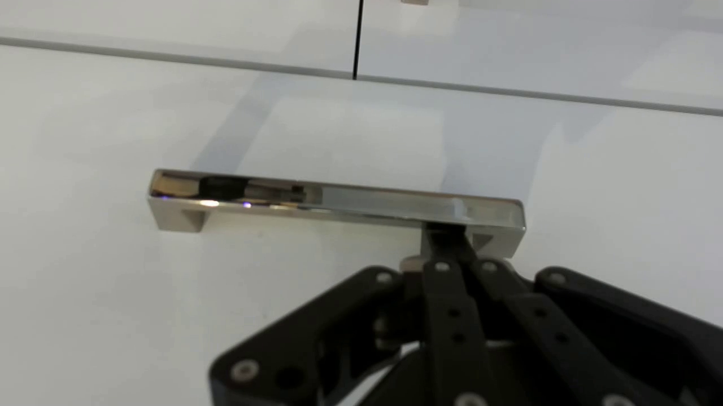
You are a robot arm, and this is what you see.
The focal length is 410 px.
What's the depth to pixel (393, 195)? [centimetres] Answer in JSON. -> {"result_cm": 16}
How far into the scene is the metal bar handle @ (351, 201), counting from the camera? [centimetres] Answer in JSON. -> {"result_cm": 16}
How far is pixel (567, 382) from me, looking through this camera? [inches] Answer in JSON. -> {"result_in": 3}
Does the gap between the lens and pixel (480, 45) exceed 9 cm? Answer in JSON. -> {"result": true}
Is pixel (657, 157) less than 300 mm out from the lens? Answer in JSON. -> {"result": true}
